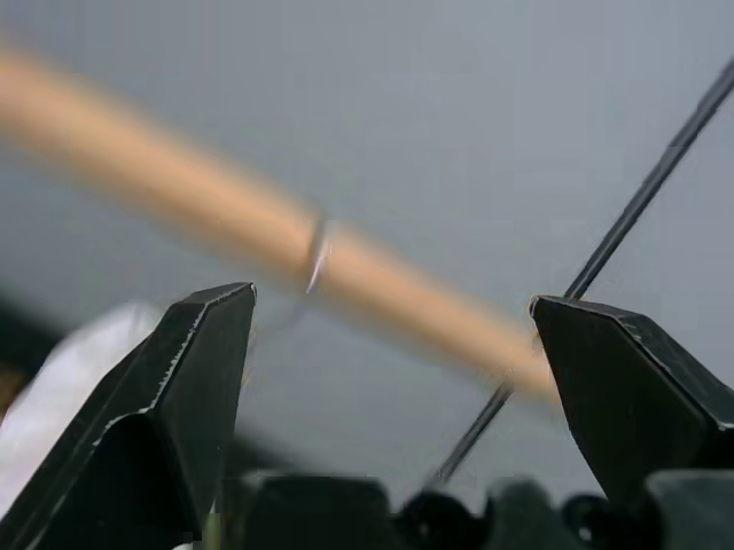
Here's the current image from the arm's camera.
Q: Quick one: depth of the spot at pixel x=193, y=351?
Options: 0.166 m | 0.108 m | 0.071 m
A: 0.071 m
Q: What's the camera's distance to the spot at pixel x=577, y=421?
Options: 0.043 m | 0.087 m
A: 0.087 m
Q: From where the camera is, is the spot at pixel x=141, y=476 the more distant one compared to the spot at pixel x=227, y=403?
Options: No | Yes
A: No
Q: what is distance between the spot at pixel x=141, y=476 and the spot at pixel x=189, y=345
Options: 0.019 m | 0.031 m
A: 0.019 m
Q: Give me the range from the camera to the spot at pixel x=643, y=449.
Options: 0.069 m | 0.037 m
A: 0.069 m
